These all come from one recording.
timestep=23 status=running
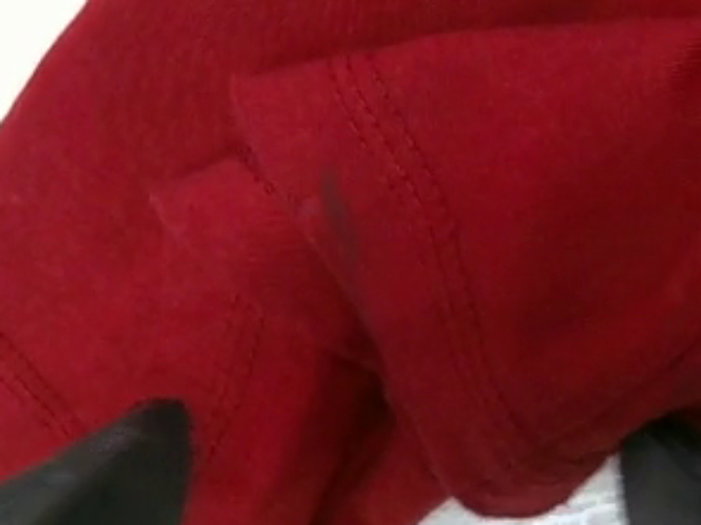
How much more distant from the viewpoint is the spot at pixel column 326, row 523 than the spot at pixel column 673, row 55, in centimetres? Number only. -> 5.3
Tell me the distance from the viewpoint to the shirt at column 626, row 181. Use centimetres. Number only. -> 11.8
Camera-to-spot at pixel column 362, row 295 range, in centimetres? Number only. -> 13.7
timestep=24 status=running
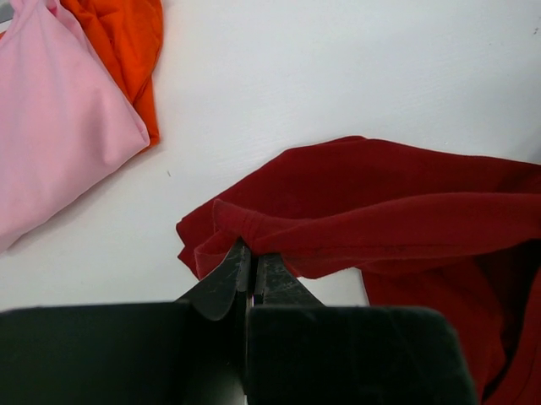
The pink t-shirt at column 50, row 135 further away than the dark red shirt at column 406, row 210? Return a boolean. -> true
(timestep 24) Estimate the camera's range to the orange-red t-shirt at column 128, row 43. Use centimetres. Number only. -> 34.2
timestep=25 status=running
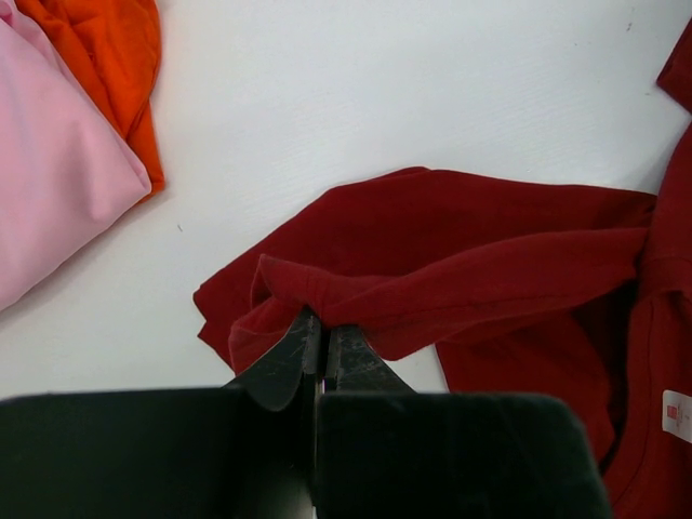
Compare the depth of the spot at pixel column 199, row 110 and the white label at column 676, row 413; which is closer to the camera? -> white label at column 676, row 413
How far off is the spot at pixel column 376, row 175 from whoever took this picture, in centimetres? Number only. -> 31.4
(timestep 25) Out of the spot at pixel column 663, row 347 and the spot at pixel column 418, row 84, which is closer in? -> spot at pixel column 663, row 347
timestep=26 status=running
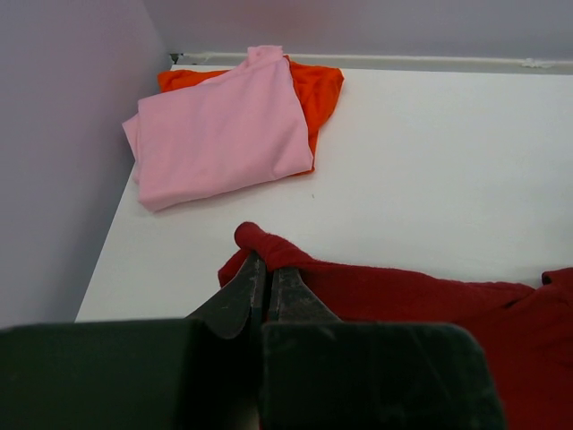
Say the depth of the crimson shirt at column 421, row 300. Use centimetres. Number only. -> 37.5
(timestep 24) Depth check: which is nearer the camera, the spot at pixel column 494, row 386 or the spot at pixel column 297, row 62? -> spot at pixel column 494, row 386
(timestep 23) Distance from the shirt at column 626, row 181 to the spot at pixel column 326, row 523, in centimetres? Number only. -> 8.7
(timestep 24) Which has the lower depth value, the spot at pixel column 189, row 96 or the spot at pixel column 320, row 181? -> spot at pixel column 320, row 181
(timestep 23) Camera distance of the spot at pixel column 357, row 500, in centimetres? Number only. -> 16.6
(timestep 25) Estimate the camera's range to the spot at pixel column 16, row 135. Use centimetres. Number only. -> 29.7
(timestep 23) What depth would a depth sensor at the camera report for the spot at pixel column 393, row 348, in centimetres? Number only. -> 13.5
